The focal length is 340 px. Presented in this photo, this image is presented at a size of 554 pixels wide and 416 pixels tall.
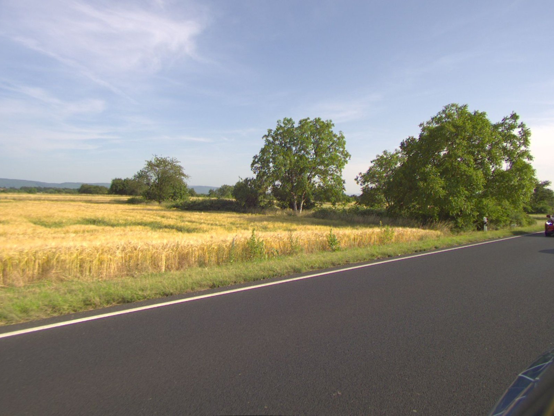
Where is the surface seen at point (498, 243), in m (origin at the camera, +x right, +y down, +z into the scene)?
(9.17, 1.41, 15.01)

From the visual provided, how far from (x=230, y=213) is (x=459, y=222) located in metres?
19.9

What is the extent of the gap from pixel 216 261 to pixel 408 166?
2220 cm

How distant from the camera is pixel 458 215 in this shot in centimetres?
2744

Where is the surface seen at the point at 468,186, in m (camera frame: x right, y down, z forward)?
(12.57, -1.37, 23.54)

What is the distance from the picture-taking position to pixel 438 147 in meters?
26.5

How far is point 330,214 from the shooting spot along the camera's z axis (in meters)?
33.4

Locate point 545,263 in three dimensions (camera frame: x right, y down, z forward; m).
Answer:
(7.03, 1.41, 9.56)

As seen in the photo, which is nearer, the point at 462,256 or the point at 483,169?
the point at 462,256

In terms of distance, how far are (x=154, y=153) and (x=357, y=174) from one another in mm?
35705

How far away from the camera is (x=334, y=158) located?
36174 mm

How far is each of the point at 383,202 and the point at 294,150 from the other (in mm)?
11435

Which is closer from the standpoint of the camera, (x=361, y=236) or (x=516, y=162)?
(x=361, y=236)

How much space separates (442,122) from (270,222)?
13.6 m

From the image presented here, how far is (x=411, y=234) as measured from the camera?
61.6ft

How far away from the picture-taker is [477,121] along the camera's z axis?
24540 mm

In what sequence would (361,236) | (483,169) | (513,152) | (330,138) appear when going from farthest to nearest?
1. (330,138)
2. (513,152)
3. (483,169)
4. (361,236)

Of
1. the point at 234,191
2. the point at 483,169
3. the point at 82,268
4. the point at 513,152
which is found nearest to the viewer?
the point at 82,268

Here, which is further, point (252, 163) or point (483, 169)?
point (252, 163)

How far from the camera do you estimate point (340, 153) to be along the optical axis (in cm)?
4107

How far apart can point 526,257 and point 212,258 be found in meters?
9.36

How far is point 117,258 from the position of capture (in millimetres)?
8562

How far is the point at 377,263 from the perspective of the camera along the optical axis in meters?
9.13
